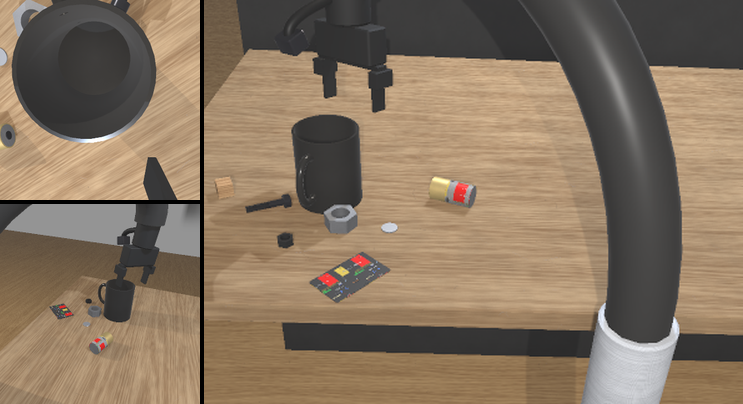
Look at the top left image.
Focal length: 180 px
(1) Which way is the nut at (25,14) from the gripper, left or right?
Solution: Left.
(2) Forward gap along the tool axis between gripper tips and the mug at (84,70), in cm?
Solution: 13.0 cm along the approach axis.
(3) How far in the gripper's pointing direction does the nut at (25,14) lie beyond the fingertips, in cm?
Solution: Around 13.2 cm forward.
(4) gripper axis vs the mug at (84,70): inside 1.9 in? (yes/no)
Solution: yes
